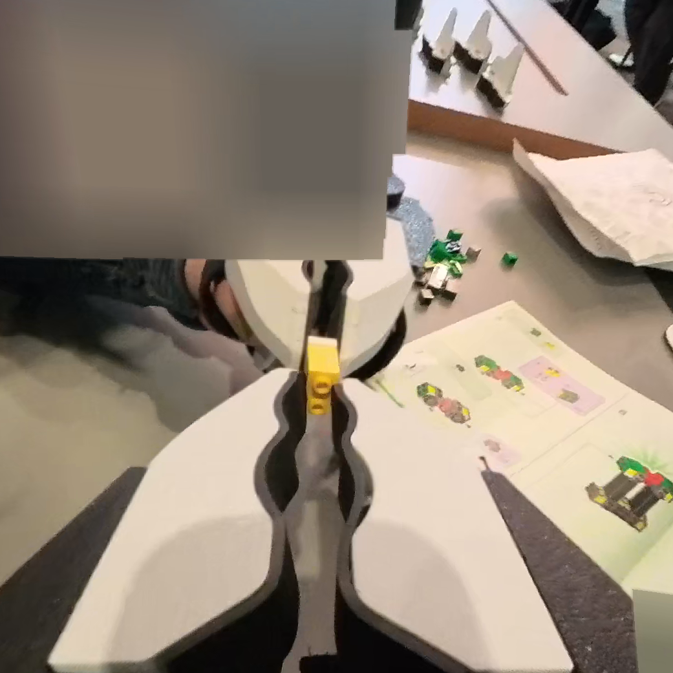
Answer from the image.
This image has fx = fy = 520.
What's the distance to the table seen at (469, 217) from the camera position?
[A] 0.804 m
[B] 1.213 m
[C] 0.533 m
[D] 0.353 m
[C]
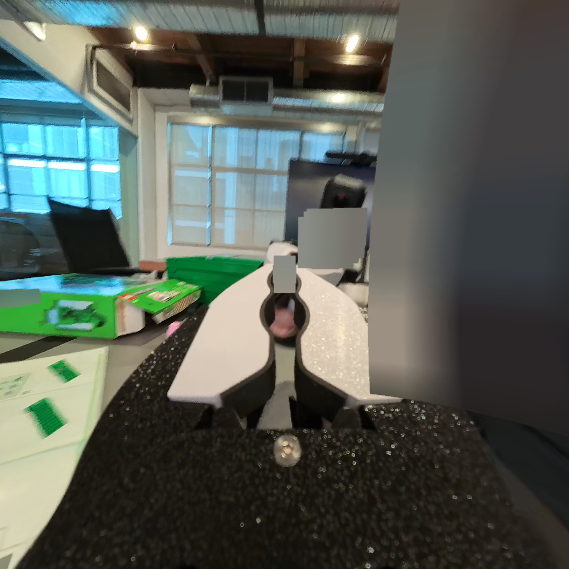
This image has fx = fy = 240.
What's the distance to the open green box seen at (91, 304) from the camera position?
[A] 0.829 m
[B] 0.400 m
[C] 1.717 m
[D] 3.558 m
[B]
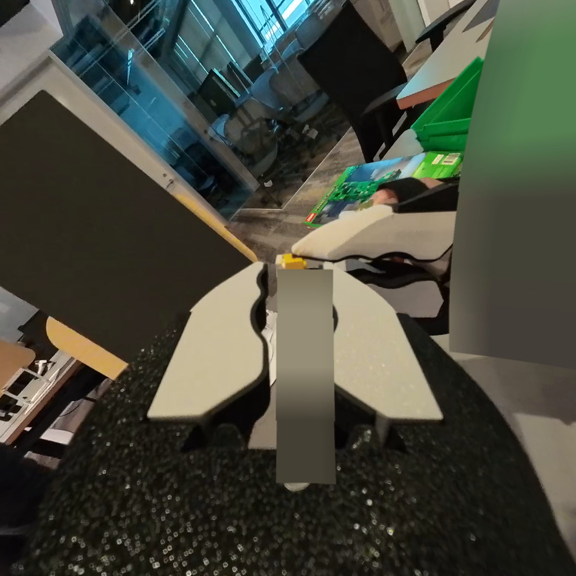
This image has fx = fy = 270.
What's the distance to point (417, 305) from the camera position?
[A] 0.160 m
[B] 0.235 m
[A]
